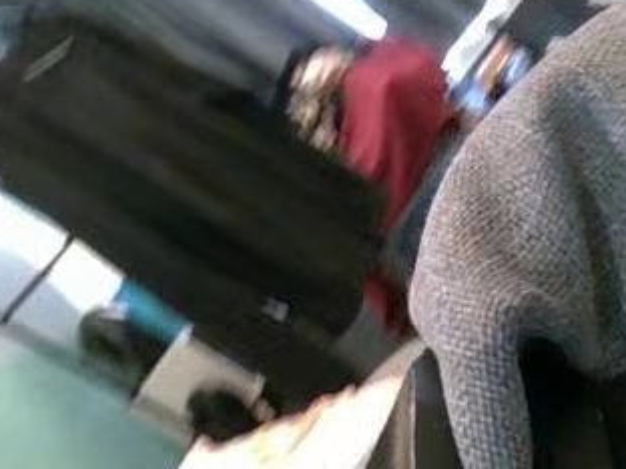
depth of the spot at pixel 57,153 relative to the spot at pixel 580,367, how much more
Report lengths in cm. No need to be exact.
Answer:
90
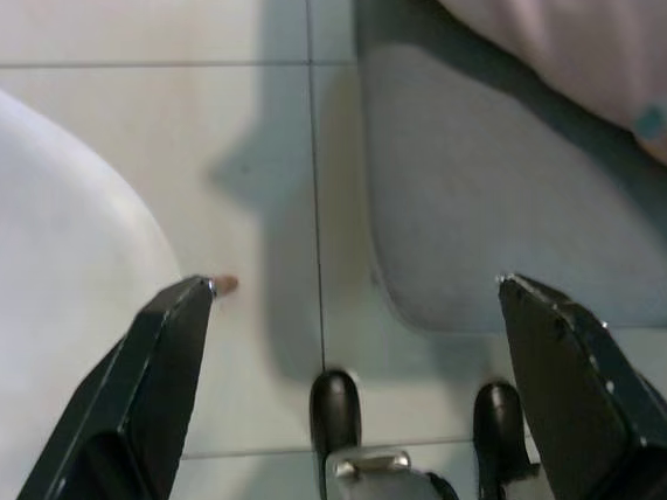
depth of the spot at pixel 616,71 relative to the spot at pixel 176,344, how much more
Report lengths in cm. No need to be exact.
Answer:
21
